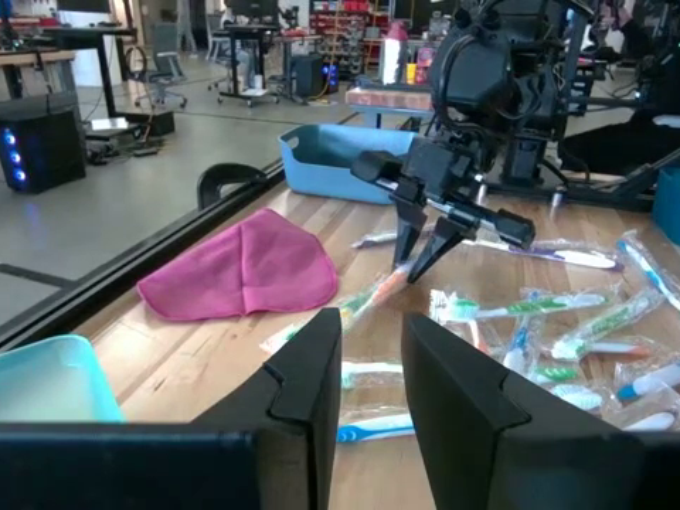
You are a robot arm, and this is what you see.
Pixel (258, 89) appears at a camera distance of 528.1 cm.
A string stretched from pixel (407, 424) to pixel (258, 89) would measure 546.5 cm.
Checking pixel (211, 269) against pixel (410, 490), the farther from the camera turns out to be pixel (211, 269).
